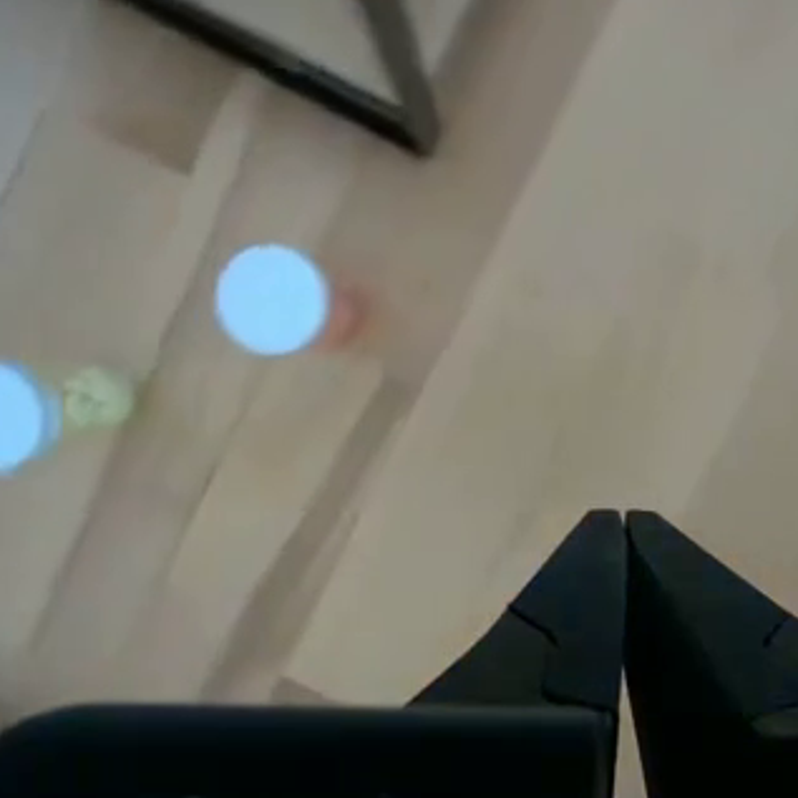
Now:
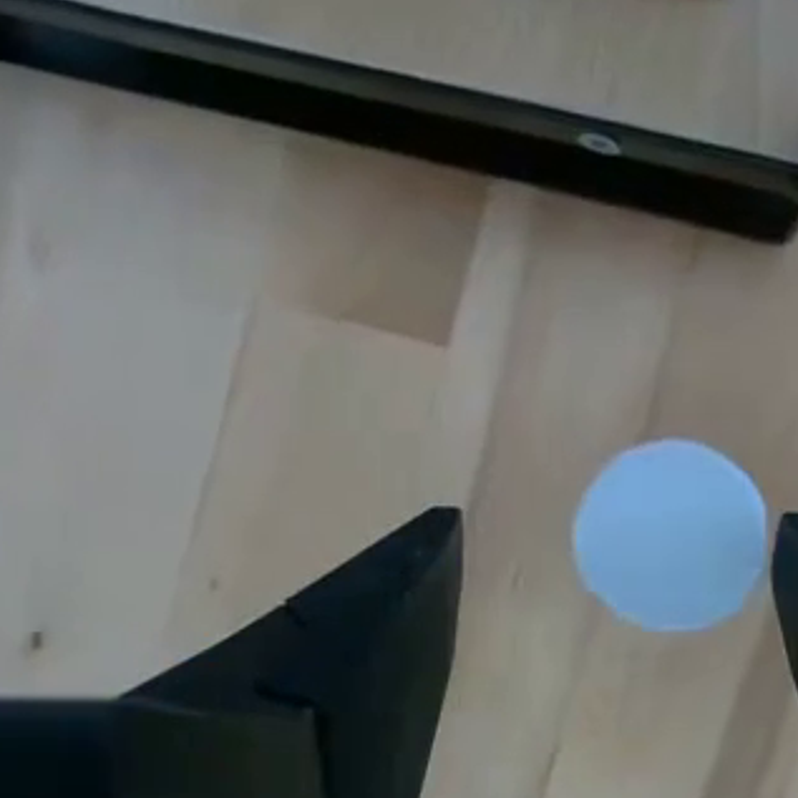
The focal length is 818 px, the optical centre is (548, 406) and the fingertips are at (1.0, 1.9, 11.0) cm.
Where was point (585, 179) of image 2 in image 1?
[302, 84]
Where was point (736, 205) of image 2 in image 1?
[392, 125]
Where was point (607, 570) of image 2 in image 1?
[239, 321]
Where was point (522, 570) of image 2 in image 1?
[211, 340]
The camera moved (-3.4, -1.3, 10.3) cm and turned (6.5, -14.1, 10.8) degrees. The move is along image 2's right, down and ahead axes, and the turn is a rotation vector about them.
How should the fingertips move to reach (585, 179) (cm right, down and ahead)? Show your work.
Match in image 1: (302, 84)
Lens distortion: small
Corrected for the turn = (302, 84) rotated by (-6.5, 14.1, -10.8) degrees = (471, 228)
Shift in x = 471 - 585 = -114 px
Pixels from centre = 471 - 548 = -77 px
Depth = (focal length * move right - pixels from centre * move ahead) / shift = (818 * (-3.4) - (-77) * 10.3) / (-114) = (-2781.2 - (-793.1)) / (-114) = -1988.1 / (-114) = 17.4 cm
Right of the camera = (x - centre x) * depth / focal length = (585 - 548) * 17.4 / 818 = 0.8 cm
Down from the camera = (y - centre y) * depth / focal length = (179 - 406) * 17.4 / 818 = -4.8 cm
From the fingertips = (right, down, depth) - fingertips = (0.8, -4.8, 17.4) - (1.0, 1.9, 11.0) = (-0.2, -6.7, 6.4) cm
Between the fingers? no
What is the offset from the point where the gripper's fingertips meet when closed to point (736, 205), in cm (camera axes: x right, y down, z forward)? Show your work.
Match in image 1: (392, 125)
Lens distortion: small
Corrected for the turn = (392, 125) rotated by (-6.5, 14.1, -10.8) degrees = (557, 244)
Shift in x = 557 - 736 = -179 px
Pixels from centre = 557 - 548 = 9 px
Depth = (focal length * move right - pixels from centre * move ahead) / shift = (818 * (-3.4) - 9 * 10.3) / (-179) = (-2781.2 - 92.7) / (-179) = -2873.9 / (-179) = 16.1 cm
Right of the camera = (x - centre x) * depth / focal length = (736 - 548) * 16.1 / 818 = 3.7 cm
Down from the camera = (y - centre y) * depth / focal length = (205 - 406) * 16.1 / 818 = -4.0 cm
From the fingertips = (right, down, depth) - fingertips = (3.7, -4.0, 16.1) - (1.0, 1.9, 11.0) = (2.7, -5.9, 5.1) cm
Between the fingers? no
